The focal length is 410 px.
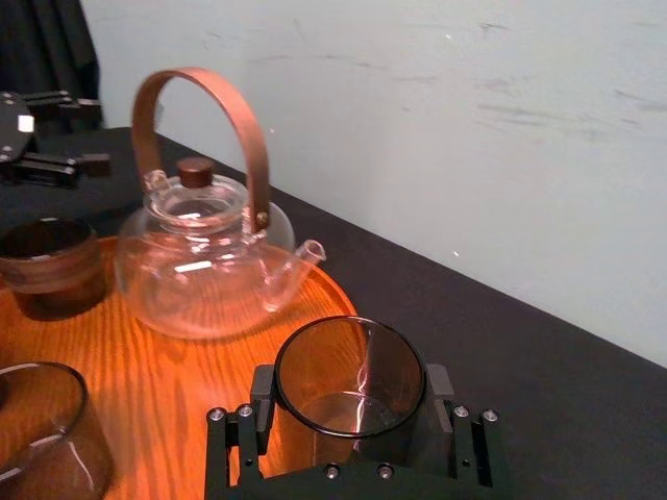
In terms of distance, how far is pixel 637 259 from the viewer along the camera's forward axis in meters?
0.32

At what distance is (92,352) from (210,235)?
12.2cm

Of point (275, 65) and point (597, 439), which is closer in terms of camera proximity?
point (597, 439)

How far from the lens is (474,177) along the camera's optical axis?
1.254 feet

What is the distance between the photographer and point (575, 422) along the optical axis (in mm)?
270

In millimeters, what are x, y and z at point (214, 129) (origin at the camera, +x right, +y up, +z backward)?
(-194, 202, -653)

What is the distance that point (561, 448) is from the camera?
9.94 inches

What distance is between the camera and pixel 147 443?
9.37 inches

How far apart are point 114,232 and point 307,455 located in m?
0.39

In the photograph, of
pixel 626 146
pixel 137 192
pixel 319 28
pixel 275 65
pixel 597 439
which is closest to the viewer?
pixel 597 439

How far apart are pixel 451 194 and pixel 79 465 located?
13.98 inches

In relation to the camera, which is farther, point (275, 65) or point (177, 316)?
point (275, 65)

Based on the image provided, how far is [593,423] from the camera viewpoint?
270 millimetres

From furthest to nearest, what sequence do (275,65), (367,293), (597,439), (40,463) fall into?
(275,65) → (367,293) → (597,439) → (40,463)

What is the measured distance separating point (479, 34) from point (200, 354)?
13.24 inches

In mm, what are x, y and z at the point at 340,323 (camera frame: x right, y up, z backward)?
(2, -32, -196)

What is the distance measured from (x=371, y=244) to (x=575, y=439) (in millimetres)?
265

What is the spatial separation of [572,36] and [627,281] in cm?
19.2

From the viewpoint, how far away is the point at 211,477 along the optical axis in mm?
135

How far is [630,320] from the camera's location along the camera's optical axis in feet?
1.09

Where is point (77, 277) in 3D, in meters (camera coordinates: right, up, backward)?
(-0.200, -0.017, -0.315)

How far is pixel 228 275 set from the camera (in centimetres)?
28.7

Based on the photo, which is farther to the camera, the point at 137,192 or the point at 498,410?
the point at 137,192
